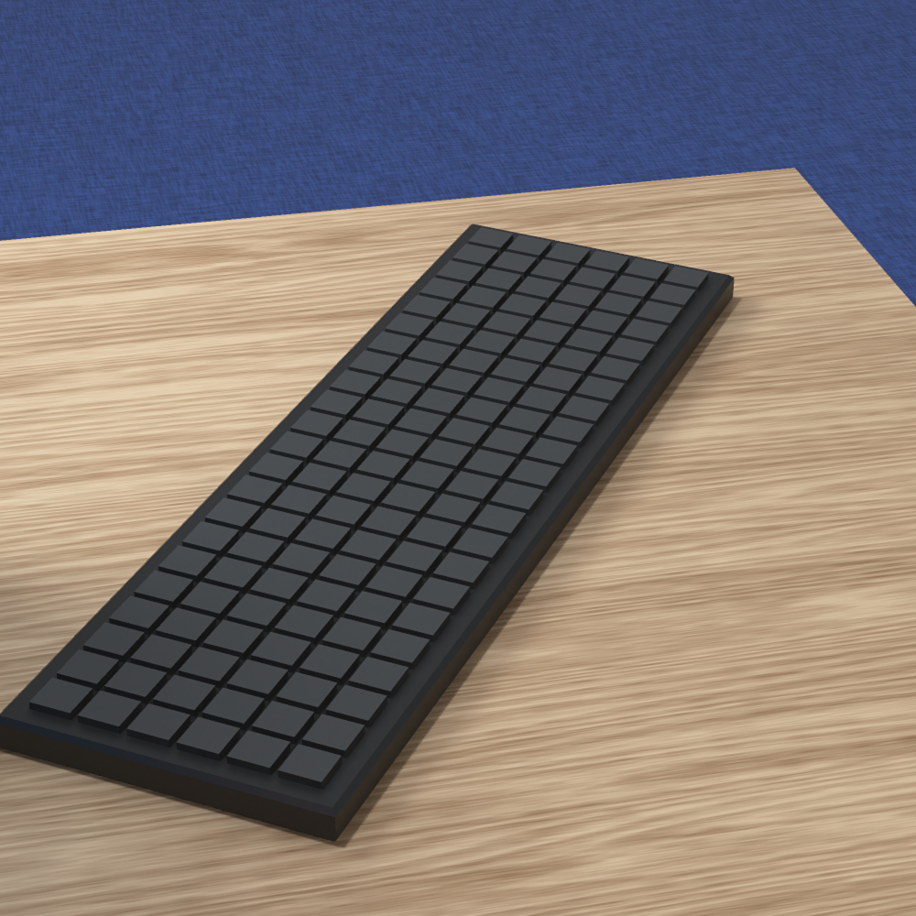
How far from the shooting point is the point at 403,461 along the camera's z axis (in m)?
1.098

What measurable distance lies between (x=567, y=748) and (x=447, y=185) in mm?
2142

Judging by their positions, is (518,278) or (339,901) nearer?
(339,901)

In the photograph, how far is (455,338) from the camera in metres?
1.188

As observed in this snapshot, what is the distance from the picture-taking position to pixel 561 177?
3093mm

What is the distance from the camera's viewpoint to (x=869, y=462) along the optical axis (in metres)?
1.139

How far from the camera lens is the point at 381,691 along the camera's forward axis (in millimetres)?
963

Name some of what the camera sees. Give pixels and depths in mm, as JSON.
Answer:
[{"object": "keyboard", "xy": [371, 535], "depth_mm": 1050}]

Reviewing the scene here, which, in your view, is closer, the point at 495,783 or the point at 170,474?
the point at 495,783

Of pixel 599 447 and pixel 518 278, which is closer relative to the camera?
pixel 599 447

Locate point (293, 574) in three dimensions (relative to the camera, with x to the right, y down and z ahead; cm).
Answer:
(-6.1, 4.3, 102.5)

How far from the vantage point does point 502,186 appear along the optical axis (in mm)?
3068

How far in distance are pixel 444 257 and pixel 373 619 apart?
303 millimetres

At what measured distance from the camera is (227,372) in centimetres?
119.3

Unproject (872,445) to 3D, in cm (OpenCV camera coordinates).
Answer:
(17.3, -0.5, 115.1)

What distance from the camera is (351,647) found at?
985 mm

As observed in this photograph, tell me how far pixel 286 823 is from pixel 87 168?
2.242 meters

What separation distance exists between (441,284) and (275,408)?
0.111 meters
